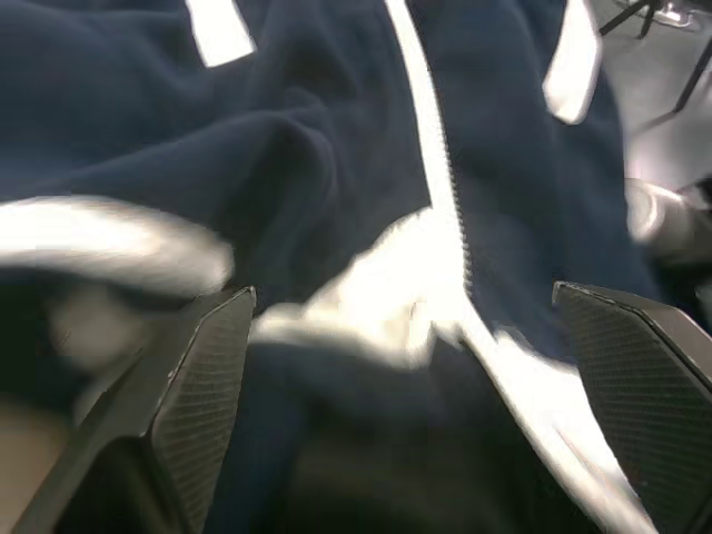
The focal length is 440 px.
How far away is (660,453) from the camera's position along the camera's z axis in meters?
0.07

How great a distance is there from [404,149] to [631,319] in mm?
107

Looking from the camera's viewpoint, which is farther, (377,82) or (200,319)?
(377,82)

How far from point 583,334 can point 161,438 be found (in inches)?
3.32

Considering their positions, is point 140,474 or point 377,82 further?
point 377,82

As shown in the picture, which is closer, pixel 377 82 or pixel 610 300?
pixel 610 300

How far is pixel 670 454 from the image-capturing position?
0.07 metres

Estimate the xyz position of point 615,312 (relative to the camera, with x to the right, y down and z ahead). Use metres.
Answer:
(0.050, 0.008, 0.083)

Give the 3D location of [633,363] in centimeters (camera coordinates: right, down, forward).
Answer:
(4.9, 1.7, 7.7)

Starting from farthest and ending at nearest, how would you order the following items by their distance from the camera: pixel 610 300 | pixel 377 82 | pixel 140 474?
pixel 377 82
pixel 610 300
pixel 140 474

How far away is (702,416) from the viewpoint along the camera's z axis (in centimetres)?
6.1

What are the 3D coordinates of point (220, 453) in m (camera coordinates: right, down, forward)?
(-0.024, 0.032, 0.077)

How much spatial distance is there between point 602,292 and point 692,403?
34 millimetres

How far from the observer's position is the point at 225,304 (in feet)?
0.28

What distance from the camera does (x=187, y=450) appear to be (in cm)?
6.5

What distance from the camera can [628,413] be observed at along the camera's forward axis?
7.7 centimetres

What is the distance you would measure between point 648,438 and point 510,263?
3.50 inches

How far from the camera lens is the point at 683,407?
6.5 centimetres

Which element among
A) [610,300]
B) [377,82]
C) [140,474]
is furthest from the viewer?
[377,82]

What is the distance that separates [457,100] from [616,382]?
0.433 feet

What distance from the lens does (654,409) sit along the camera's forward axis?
70 millimetres

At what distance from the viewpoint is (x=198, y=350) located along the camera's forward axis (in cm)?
7.3

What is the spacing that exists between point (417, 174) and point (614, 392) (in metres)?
0.10
